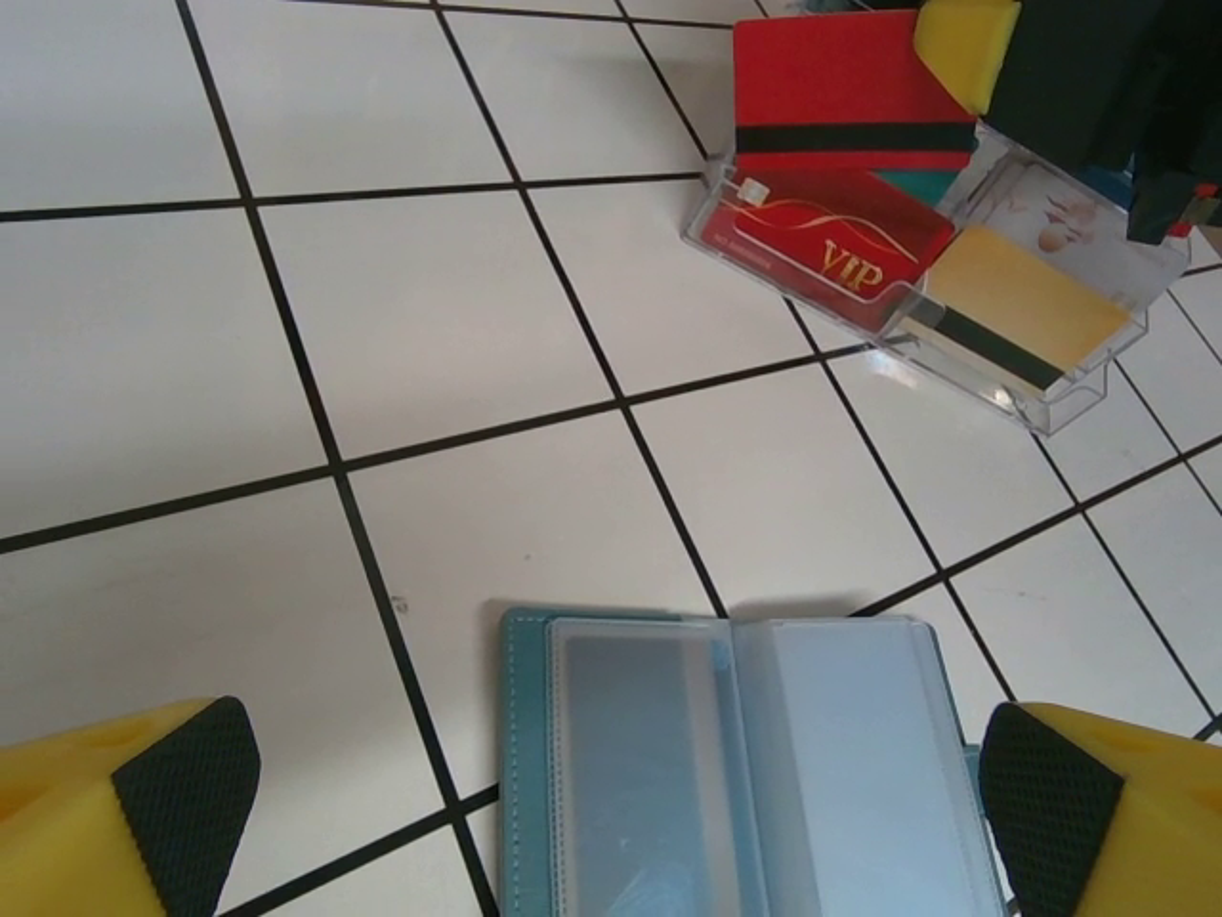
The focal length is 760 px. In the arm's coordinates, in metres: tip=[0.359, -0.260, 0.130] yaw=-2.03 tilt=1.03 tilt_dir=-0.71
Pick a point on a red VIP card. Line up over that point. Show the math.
Red VIP card: pixel (821, 239)
Going straight down, the gripper lands at: (434, 812)
Offset right in the image ~ 0.127 m
Offset up in the image ~ 0.217 m
Image right, in the arm's axes = (cos(yaw), sin(yaw)) = (cos(-2.03), sin(-2.03)) = (-0.443, -0.896)
Image up, in the arm's axes = (-sin(yaw), cos(yaw)) = (0.896, -0.443)
Move = offset right * image right + offset up * image up = 0.127 * (-0.443, -0.896) + 0.217 * (0.896, -0.443) = (0.138, -0.210) m
New position = tip + move = (0.359, -0.260) + (0.138, -0.210) = (0.497, -0.470) m
Length of the move = sqrt(0.138**2 + (-0.210)**2) = 0.251 m
Lined up already (within 0.02 m)? 0.251 >= 0.02, so no
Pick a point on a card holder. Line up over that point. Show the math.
Card holder: pixel (747, 763)
Going straight down, the gripper lands at: (434, 812)
Offset right in the image ~ 0.087 m
Offset up in the image ~ 0.015 m
Image right, in the arm's axes = (cos(yaw), sin(yaw)) = (cos(-2.03), sin(-2.03)) = (-0.443, -0.896)
Image up, in the arm's axes = (-sin(yaw), cos(yaw)) = (0.896, -0.443)
Move = offset right * image right + offset up * image up = 0.087 * (-0.443, -0.896) + 0.015 * (0.896, -0.443) = (-0.025, -0.085) m
New position = tip + move = (0.359, -0.260) + (-0.025, -0.085) = (0.334, -0.345) m
Length of the move = sqrt((-0.025)**2 + (-0.085)**2) = 0.089 m
Lined up already (within 0.02 m)? 0.089 >= 0.02, so no
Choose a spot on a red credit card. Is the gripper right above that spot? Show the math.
Red credit card: pixel (841, 86)
Going straight down, the gripper lands at: (434, 812)
Offset right in the image ~ 0.099 m
Offset up in the image ~ 0.230 m
Image right, in the arm's axes = (cos(yaw), sin(yaw)) = (cos(-2.03), sin(-2.03)) = (-0.443, -0.896)
Image up, in the arm's axes = (-sin(yaw), cos(yaw)) = (0.896, -0.443)
Move = offset right * image right + offset up * image up = 0.099 * (-0.443, -0.896) + 0.230 * (0.896, -0.443) = (0.162, -0.191) m
New position = tip + move = (0.359, -0.260) + (0.162, -0.191) = (0.521, -0.451) m
Length of the move = sqrt(0.162**2 + (-0.191)**2) = 0.250 m
Lined up (within 0.02 m)? 0.250 >= 0.02, so no
